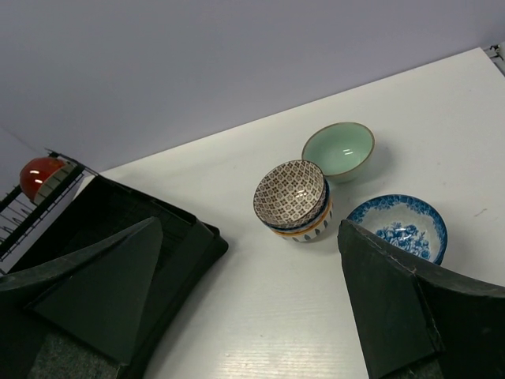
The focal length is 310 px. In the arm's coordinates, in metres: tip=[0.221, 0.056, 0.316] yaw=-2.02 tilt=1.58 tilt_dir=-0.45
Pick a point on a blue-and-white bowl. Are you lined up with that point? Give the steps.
Blue-and-white bowl: at (404, 220)
Going straight down, the gripper lands at: (371, 360)
Error right in the image: about 0.082 m
Error up in the image: about 0.146 m
Image right, in the arm's axes = (cos(yaw), sin(yaw)) = (cos(-2.02), sin(-2.02)) = (-0.434, -0.901)
Image up, in the arm's axes = (-sin(yaw), cos(yaw)) = (0.901, -0.434)
Move = error right * image right + error up * image up = 0.082 * (-0.434, -0.901) + 0.146 * (0.901, -0.434) = (0.096, -0.137) m
Goal = tip + move = (0.221, 0.056) + (0.096, -0.137) = (0.317, -0.081) m
Length of the move = sqrt(0.096^2 + (-0.137)^2) = 0.167 m
Lined up (within 0.02 m)? 0.167 >= 0.02, so no
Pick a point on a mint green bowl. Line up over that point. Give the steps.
Mint green bowl: at (341, 148)
Going straight down, the gripper lands at: (371, 360)
Error right in the image: about 0.025 m (measured in the arm's xy plane; from this camera angle, the point appears left of the landing spot)
Error up in the image: about 0.324 m
Image right, in the arm's axes = (cos(yaw), sin(yaw)) = (cos(-2.02), sin(-2.02)) = (-0.434, -0.901)
Image up, in the arm's axes = (-sin(yaw), cos(yaw)) = (0.901, -0.434)
Move = error right * image right + error up * image up = 0.025 * (-0.434, -0.901) + 0.324 * (0.901, -0.434) = (0.281, -0.163) m
Goal = tip + move = (0.221, 0.056) + (0.281, -0.163) = (0.502, -0.107) m
Length of the move = sqrt(0.281^2 + (-0.163)^2) = 0.325 m
Lined up before the move (within 0.02 m)? 0.325 >= 0.02, so no
